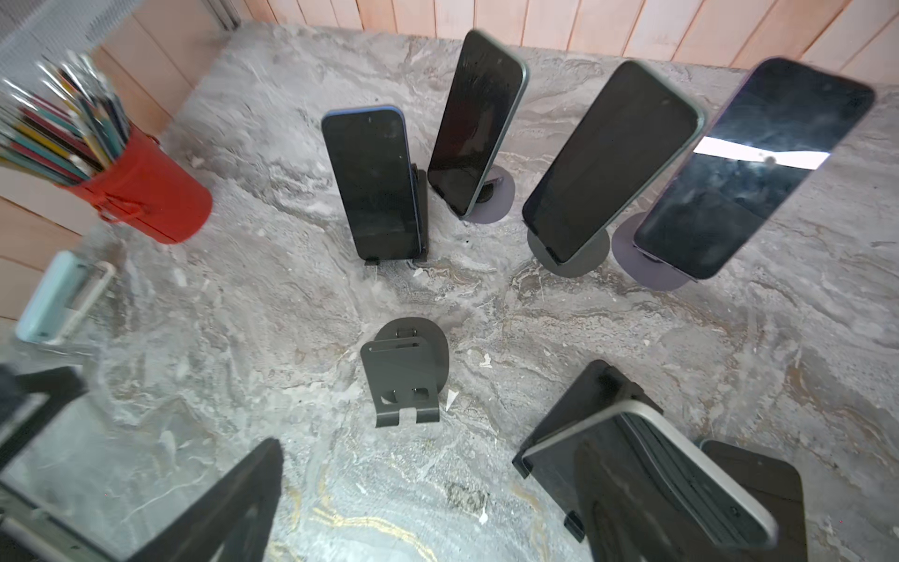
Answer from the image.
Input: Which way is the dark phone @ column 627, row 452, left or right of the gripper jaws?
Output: Right.
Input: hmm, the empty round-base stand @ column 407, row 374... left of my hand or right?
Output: Left.
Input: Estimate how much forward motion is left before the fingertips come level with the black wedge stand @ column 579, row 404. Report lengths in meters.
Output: Approx. 0.144 meters.
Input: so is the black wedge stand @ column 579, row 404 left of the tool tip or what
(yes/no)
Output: No.
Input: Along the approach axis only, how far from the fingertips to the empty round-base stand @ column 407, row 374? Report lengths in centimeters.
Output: Approx. 14.2 centimeters.
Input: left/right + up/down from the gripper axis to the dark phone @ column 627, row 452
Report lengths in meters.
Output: 0.107 meters to the right, then 0.065 meters down.
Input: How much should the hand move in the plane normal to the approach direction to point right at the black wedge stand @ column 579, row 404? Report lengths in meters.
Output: 0.142 meters to the right, then 0.141 meters down.
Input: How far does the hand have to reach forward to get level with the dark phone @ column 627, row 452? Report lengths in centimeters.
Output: Approx. 4.6 centimeters.
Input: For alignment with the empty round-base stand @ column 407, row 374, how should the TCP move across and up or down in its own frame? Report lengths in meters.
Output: 0.015 meters to the left, then 0.103 meters down.
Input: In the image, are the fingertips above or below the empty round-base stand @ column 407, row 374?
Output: Below.
